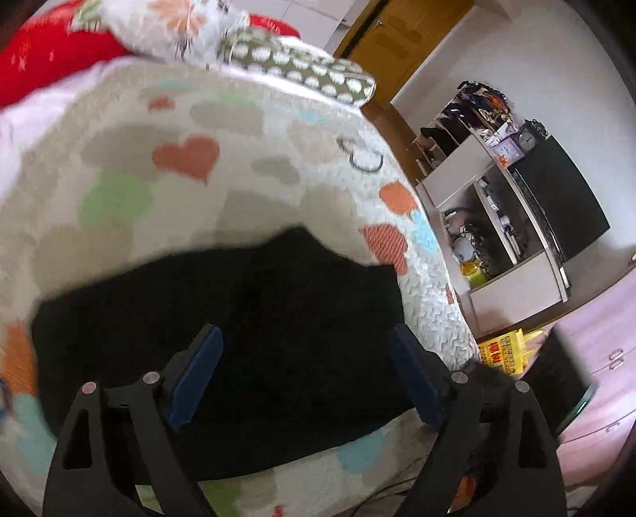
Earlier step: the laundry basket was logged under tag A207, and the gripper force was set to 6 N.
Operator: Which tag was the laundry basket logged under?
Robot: The laundry basket was logged under tag A207.
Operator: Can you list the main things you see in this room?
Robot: Bed, pillows, black cloth, shelf unit, TV, yellow packet, pink drawers, door
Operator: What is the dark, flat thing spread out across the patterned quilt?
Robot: It is a piece of black cloth, possibly a garment.
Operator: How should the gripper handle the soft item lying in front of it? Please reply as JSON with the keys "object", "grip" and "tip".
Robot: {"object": "black cloth", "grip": "pinch one edge or corner", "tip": "lift slowly and avoid catching the quilt underneath"}
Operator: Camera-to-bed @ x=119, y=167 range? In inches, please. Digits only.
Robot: 8.5
